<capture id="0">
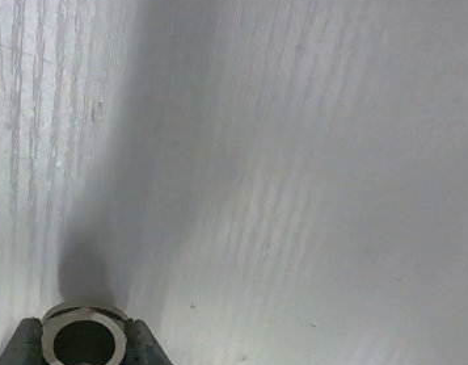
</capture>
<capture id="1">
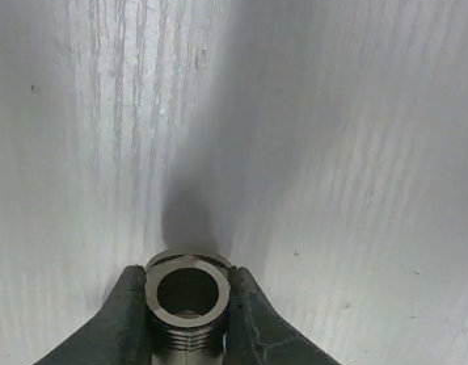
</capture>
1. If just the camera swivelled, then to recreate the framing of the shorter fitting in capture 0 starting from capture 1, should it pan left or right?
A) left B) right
B
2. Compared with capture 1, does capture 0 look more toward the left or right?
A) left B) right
B
